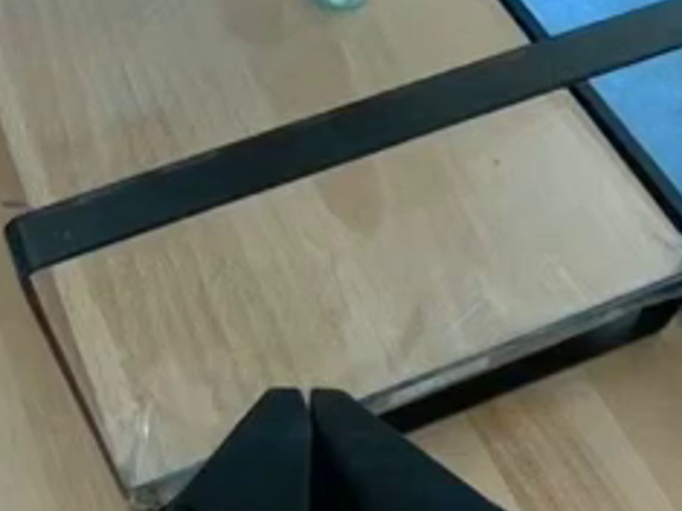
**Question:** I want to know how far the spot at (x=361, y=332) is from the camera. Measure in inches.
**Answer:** 11.7 in

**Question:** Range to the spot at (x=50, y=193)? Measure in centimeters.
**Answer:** 31.7 cm

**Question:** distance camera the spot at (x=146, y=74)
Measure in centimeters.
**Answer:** 34.8 cm

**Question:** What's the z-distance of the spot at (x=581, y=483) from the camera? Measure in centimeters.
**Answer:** 32.4 cm

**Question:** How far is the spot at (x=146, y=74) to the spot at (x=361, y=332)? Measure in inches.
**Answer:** 5.2 in

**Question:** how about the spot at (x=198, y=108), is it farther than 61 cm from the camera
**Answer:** No

